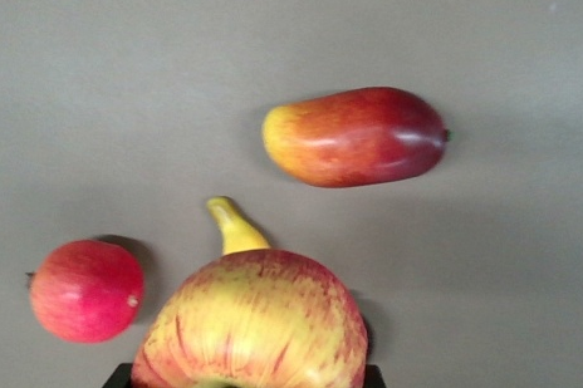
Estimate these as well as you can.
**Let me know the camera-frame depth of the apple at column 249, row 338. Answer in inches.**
Somewhere near 4.8 inches.

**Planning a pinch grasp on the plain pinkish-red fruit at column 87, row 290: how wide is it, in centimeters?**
Around 7.9 centimeters, I'd say.

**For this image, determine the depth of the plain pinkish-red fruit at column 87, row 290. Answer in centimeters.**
Around 33.6 centimeters.

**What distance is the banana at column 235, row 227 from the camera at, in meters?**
Depth: 0.363 meters.

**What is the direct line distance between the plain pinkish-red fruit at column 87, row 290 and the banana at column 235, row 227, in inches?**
I get 4.4 inches.

